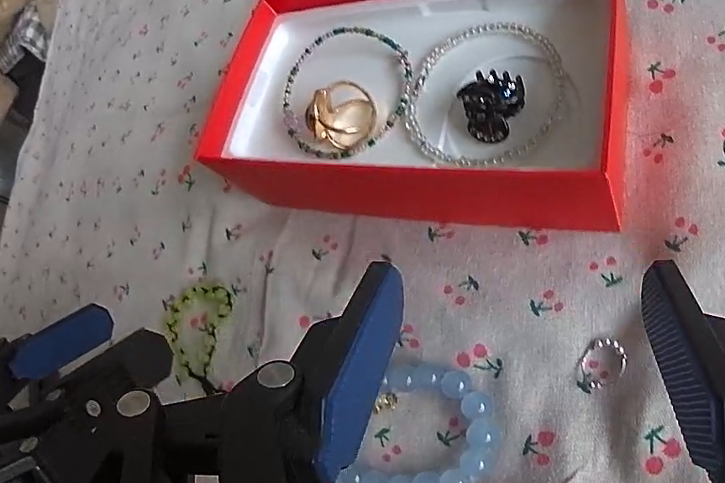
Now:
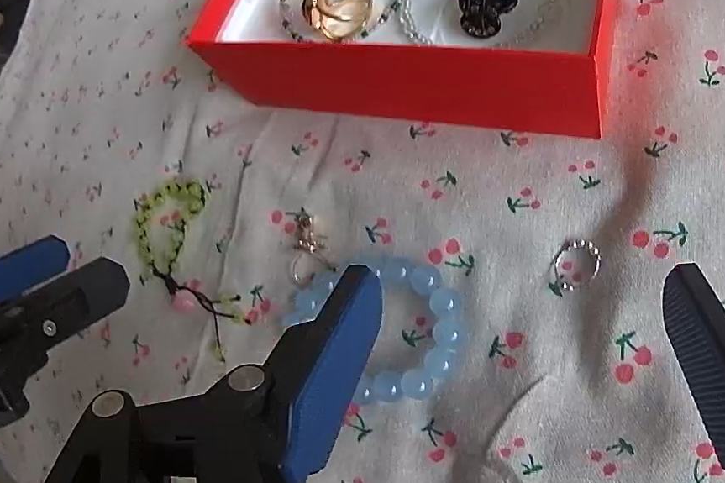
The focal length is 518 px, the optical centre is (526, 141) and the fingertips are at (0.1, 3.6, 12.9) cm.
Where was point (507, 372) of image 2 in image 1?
[541, 469]
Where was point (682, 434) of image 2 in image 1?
out of view
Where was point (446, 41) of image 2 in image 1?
[455, 150]
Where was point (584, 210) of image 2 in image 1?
[607, 308]
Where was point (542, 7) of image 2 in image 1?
[550, 107]
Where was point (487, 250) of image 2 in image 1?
[514, 353]
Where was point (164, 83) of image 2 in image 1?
[179, 183]
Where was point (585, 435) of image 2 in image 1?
out of view
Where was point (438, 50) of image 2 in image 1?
[447, 164]
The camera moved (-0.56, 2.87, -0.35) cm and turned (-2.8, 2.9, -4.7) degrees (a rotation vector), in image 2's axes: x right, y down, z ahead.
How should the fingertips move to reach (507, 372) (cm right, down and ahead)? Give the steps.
In image 1: (541, 469)
Lens distortion: too large to triangulate
Depth ≈ 16.6 cm
Right of the camera ≈ -0.7 cm
Down from the camera ≈ 8.0 cm
Offset = (right, down, depth) - fingertips = (-0.7, 8.0, 16.6) - (0.1, 3.6, 12.9) = (-0.8, 4.4, 3.7) cm
If I closed now, would that point be between the fingertips? no
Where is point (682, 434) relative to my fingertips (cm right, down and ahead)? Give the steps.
In image 1: out of view, so can't triangulate
Depth ≈ 14.1 cm
Right of the camera ≈ 5.0 cm
Down from the camera ≈ 9.4 cm
Offset = (right, down, depth) - fingertips = (5.0, 9.4, 14.1) - (0.1, 3.6, 12.9) = (4.9, 5.8, 1.2) cm
If I closed now, would that point be between the fingertips? no
